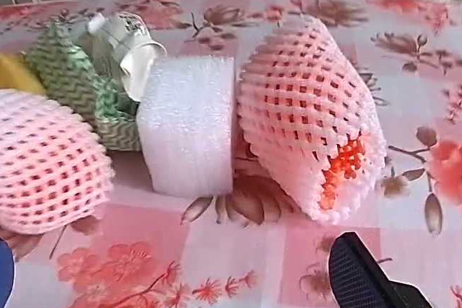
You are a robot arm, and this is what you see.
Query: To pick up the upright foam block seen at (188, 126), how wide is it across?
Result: 0.052 metres.
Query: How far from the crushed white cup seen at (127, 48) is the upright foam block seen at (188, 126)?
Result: 0.125 metres.
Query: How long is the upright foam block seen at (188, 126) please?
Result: 0.086 metres.
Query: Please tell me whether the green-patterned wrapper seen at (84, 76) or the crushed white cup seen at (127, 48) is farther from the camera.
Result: The crushed white cup.
